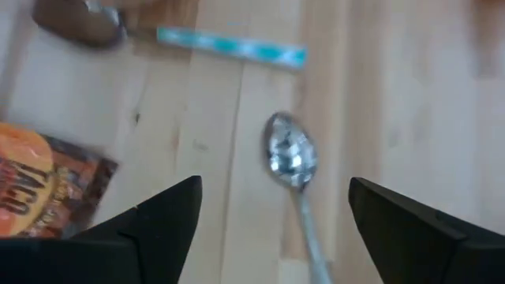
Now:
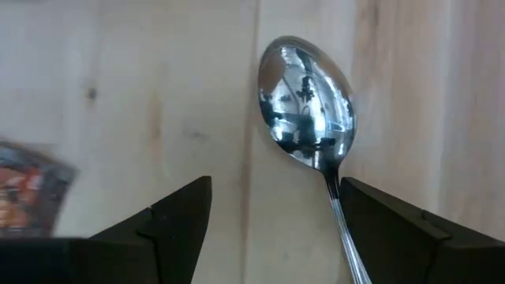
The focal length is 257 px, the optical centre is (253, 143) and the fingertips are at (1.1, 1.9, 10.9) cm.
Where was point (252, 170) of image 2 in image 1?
[232, 175]
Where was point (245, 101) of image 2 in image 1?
[231, 129]
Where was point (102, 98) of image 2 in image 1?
[143, 120]
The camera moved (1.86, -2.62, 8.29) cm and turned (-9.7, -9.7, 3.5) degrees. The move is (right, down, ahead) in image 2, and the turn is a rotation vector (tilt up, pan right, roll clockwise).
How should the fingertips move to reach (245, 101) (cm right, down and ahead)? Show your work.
In image 1: (231, 129)
Lens distortion: small
Without the rotation = (231, 129) rotated by (9.7, 9.7, -3.5) degrees = (272, 85)
Parallax in x = 272 - 245 = 27 px
Pixels from centre = 272 - 253 = 19 px
Depth = (focal length * move right - pixels from centre * move ahead) / parallax = (257 * 1.86 - 19 * 8.29) / 27 = (478.02 - 157.51) / 27 = 320.51 / 27 = 11.9 cm
Right of the camera = (x - centre x) * depth / focal length = (245 - 253) * 11.9 / 257 = -0.4 cm
Down from the camera = (y - centre y) * depth / focal length = (101 - 143) * 11.9 / 257 = -1.9 cm
From the fingertips = (right, down, depth) - fingertips = (-0.4, -1.9, 11.9) - (1.1, 1.9, 10.9) = (-1.5, -3.8, 1.0) cm
Is that point where the fingertips would close? no
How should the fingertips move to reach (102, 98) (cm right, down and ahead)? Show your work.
In image 1: (143, 120)
Lens distortion: small
Without the rotation = (143, 120) rotated by (9.7, 9.7, -3.5) degrees = (187, 83)
Parallax in x = 187 - 102 = 85 px
Pixels from centre = 187 - 253 = -66 px
Depth = (focal length * move right - pixels from centre * move ahead) / parallax = (257 * 1.86 - (-66) * 8.29) / 85 = (478.02 - (-547.14)) / 85 = 1025.16 / 85 = 12.1 cm
Right of the camera = (x - centre x) * depth / focal length = (102 - 253) * 12.1 / 257 = -7.1 cm
Down from the camera = (y - centre y) * depth / focal length = (98 - 143) * 12.1 / 257 = -2.1 cm
From the fingertips = (right, down, depth) - fingertips = (-7.1, -2.1, 12.1) - (1.1, 1.9, 10.9) = (-8.2, -4.0, 1.2) cm
Is that point where the fingertips would close? no
